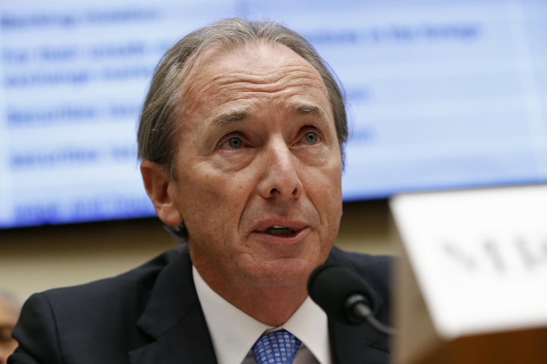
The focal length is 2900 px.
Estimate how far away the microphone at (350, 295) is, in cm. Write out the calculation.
Edge pixels: (319, 267), (391, 336)
True span parallel to the image plane ≈ 6.9 cm
Apparent span = √((391 - 319)² + (336 - 267)²) = 100 px
Distance = focal length · true span / apparent span = 2900 · 6.9 / 100 = 200.1 cm
